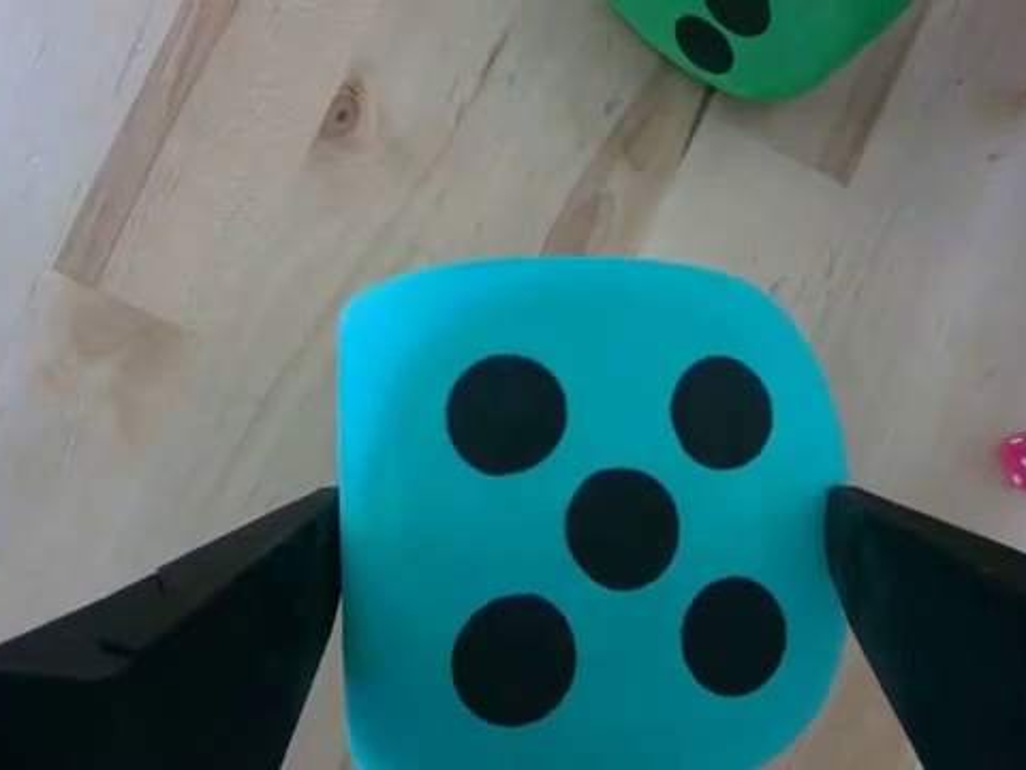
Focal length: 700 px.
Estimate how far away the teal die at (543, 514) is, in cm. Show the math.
True size ≈ 7.1 cm
Edge pixels: (343, 514), (824, 514)
Size in pixels = 824 − 343 = 481 px
Distance from the camera = focal length × true size ÷ size in pixels = 700 × 7.1 ÷ 481 = 10.3 cm
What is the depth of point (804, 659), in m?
0.102
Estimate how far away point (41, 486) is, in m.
0.173
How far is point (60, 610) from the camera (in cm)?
17.4
